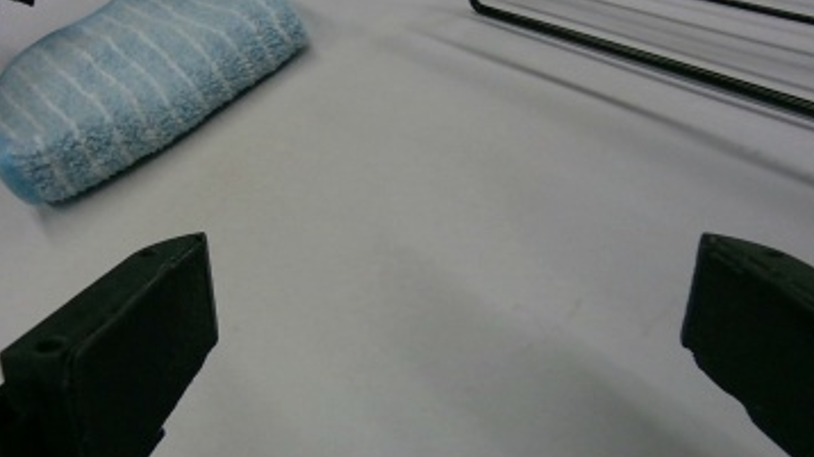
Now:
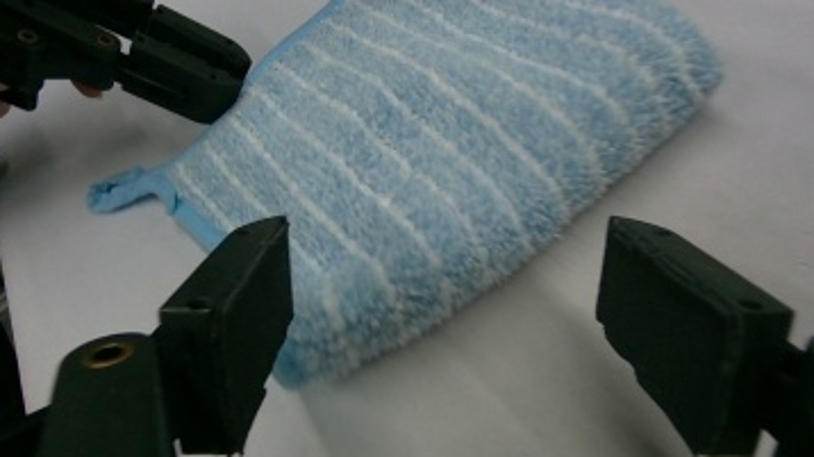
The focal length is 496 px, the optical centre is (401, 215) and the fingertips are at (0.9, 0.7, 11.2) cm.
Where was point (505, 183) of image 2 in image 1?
[164, 83]
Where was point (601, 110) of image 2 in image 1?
[221, 43]
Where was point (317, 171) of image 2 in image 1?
[57, 86]
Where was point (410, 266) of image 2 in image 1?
[91, 121]
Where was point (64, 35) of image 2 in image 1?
out of view
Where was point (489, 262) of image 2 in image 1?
[149, 124]
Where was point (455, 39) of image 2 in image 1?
[172, 19]
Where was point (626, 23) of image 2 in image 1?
[248, 0]
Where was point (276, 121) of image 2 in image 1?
[45, 66]
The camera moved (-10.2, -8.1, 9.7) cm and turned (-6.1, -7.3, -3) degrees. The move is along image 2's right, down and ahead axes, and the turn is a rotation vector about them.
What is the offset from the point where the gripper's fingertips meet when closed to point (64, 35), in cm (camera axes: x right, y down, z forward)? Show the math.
In image 1: out of view, so can't triangulate
Estimated depth ≈ 16.2 cm
Right of the camera ≈ -11.1 cm
Down from the camera ≈ -6.0 cm
From the fingertips = (right, down, depth) − fingertips = (-11.1, -6.0, 16.2) − (0.9, 0.7, 11.2) = (-12.0, -6.7, 5.0) cm
If I closed now, would that point be between the fingertips? no
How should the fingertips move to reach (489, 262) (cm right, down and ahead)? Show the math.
In image 1: (149, 124)
Lens distortion: small
Without the rotation = (149, 124) rotated by (6.1, 7.3, 3) degrees = (225, 63)
Parallax in x = 225 − 489 = -264 px
Pixels from centre = 225 − 401 = -176 px
Depth = (focal length × move right − pixels from centre × move ahead) / parallax = (496 × (-10.2) − (-176) × 9.7) / (-264) = (-5059.2 − (-1707.2)) / (-264) = -3352 / (-264) = 12.7 cm
Right of the camera = (x − centre x) × depth / focal length = (489 − 401) × 12.7 / 496 = 2.3 cm
Down from the camera = (y − centre y) × depth / focal length = (262 − 215) × 12.7 / 496 = 1.2 cm
From the fingertips = (right, down, depth) − fingertips = (2.3, 1.2, 12.7) − (0.9, 0.7, 11.2) = (1.4, 0.5, 1.5) cm
If I closed now, would that point be between the fingertips? maybe
